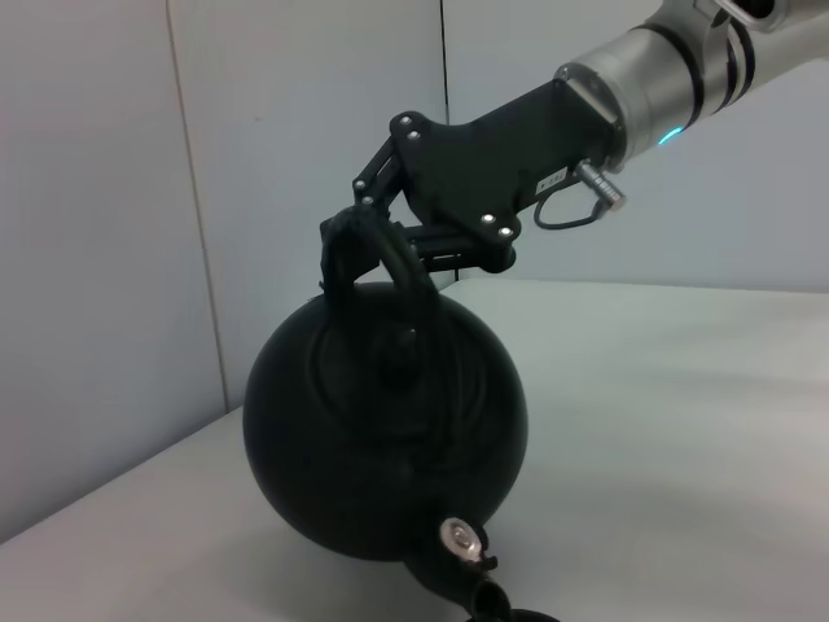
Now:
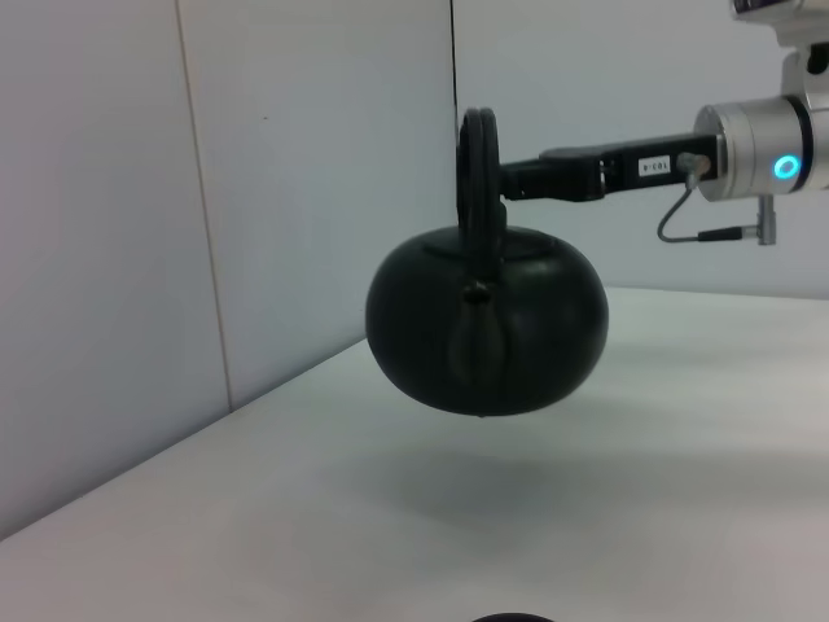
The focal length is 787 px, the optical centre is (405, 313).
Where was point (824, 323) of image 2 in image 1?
[815, 318]
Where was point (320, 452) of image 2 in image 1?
hidden
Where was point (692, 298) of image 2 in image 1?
[684, 294]
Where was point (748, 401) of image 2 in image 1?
[738, 397]
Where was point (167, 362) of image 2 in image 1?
[160, 365]
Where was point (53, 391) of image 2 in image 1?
[45, 396]
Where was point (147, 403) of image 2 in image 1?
[139, 406]
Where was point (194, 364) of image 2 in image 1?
[187, 367]
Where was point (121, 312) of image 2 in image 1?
[112, 316]
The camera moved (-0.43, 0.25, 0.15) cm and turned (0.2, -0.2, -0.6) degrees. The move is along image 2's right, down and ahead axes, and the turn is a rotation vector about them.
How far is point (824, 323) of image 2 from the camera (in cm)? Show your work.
In image 1: (815, 318)
Lens distortion: small
Without the rotation = (815, 318) rotated by (-0.2, 0.2, 0.6) degrees = (818, 325)
Shift in x = 818 - 824 = -6 px, too small to triangulate
Depth ≈ 70.1 cm
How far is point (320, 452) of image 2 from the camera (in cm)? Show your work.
In image 1: hidden, so can't triangulate
Depth ≈ 52.5 cm
